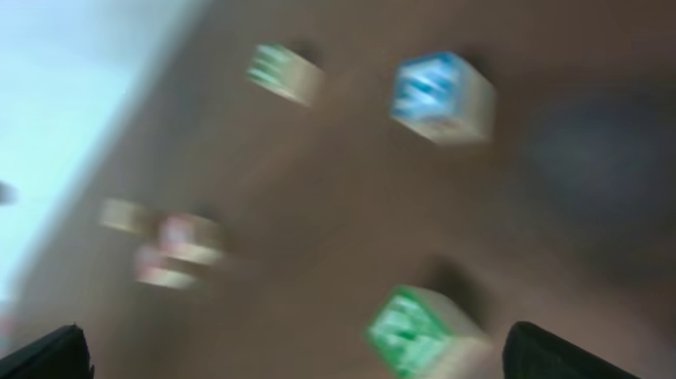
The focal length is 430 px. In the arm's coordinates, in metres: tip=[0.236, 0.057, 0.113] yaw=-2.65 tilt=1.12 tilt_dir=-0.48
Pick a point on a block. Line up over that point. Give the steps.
Block: pixel (444, 94)
Spot straight below the gripper: (523, 372)
Offset right in the image ≈ 0.003 m
Offset up in the image ≈ 0.116 m
Image right, in the arm's axes = (cos(yaw), sin(yaw)) = (cos(-2.65), sin(-2.65)) = (-0.882, -0.472)
Image up, in the arm's axes = (-sin(yaw), cos(yaw)) = (0.472, -0.882)
Move = offset right * image right + offset up * image up = 0.003 * (-0.882, -0.472) + 0.116 * (0.472, -0.882) = (0.052, -0.104) m
Goal = tip + move = (0.236, 0.057) + (0.052, -0.104) = (0.288, -0.047) m
Length of the move = sqrt(0.052^2 + (-0.104)^2) = 0.116 m
Lined up before moving (within 0.02 m)? 0.116 >= 0.02, so no
